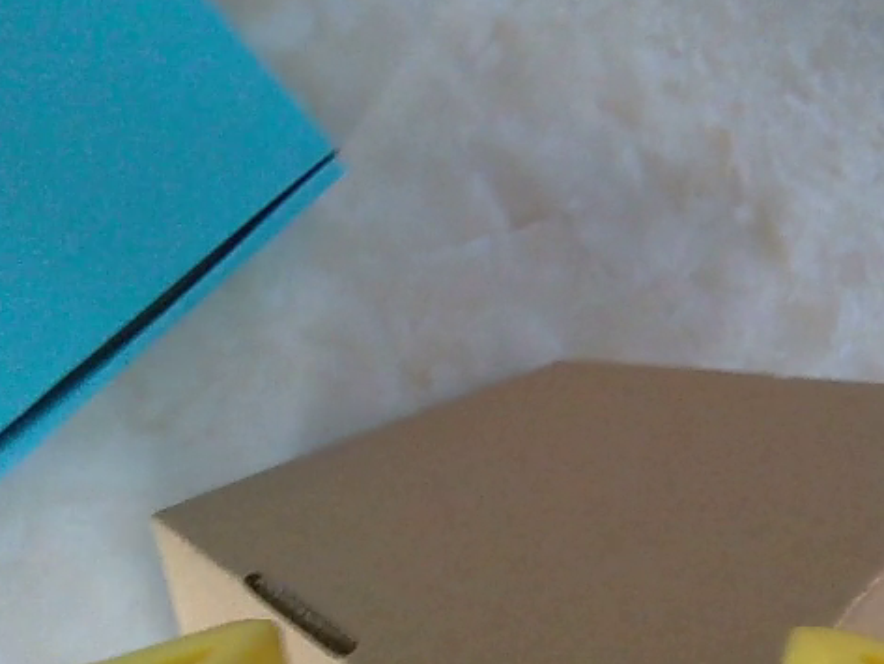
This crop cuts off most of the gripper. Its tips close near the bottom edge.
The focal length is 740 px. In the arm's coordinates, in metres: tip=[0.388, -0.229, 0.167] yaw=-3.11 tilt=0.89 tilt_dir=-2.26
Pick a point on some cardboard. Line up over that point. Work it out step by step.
Cardboard: at (570, 560)
Going straight down, the gripper lands at: (359, 619)
Error right in the image ≈ 0.035 m
Error up in the image ≈ 0.011 m
Image right, in the arm's axes = (cos(yaw), sin(yaw)) = (cos(-3.11), sin(-3.11)) = (-1.000, -0.032)
Image up, in the arm's axes = (-sin(yaw), cos(yaw)) = (0.032, -1.000)
Move = error right × image right + error up × image up = 0.035 × (-1.000, -0.032) + 0.011 × (0.032, -1.000) = (-0.035, -0.012) m
Target = tip + move = (0.388, -0.229) + (-0.035, -0.012) = (0.353, -0.241) m
Distance to move = √((-0.035)² + (-0.012)²) = 0.037 m
Lined up to begin with (within 0.02 m)? 0.037 ≥ 0.02, so no
